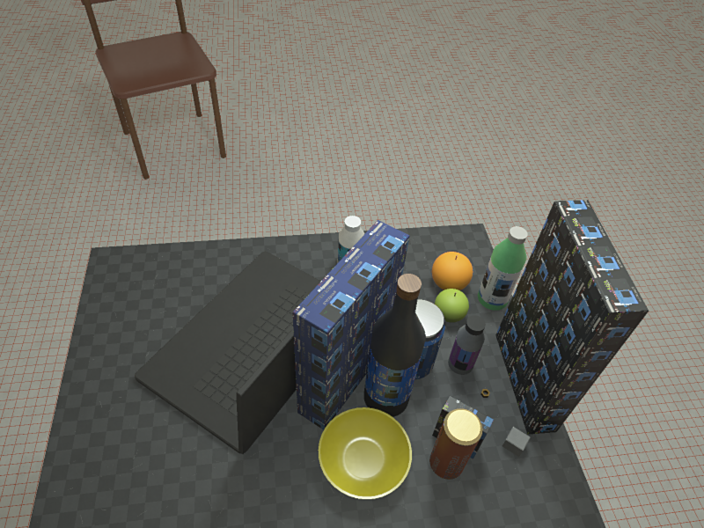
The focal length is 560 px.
Depth of the block located at 516,442 from the viewer? (in cm) Digits only.

86.5

What depth does the camera see the bowl located at 364,453 at? (in cm) Digits only.

86.4

Tell me how far into the scene the point at 225,326 sits, measured from the camera. (in cm) Digits only.

99.5

Is the point at 686,242 more remote from the camera than the point at 355,328? Yes or no?

yes

Tell me the distance from the camera to the bottle located at 395,351. (in cm) Digits only.

76.6

Work out how far the box located at 566,316 is from the camera's viewpoint. (in cm) Digits only.

75.5

camera to the point at 390,407 distance pls
(in cm) Digits only.

88.3

